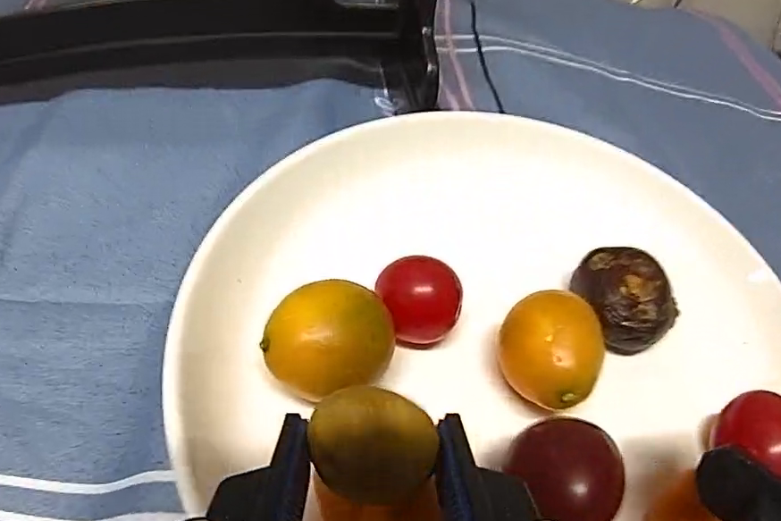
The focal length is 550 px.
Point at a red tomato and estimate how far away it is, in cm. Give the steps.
Pixel: (420, 291)
Endpoints: (404, 257), (441, 338)
Size in pixels = √((441 − 404)² + (338 − 257)²) = 89 px
Actual size ≈ 3.0 cm
Distance = focal length × actual size ÷ size in pixels = 550 × 3.0 ÷ 89 = 18.5 cm
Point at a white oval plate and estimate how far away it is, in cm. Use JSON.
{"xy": [509, 198], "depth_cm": 24.1}
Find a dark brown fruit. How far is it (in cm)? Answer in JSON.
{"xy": [624, 283], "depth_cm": 19.3}
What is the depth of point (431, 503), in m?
0.126
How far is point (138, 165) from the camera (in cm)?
24.7
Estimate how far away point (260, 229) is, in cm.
19.3
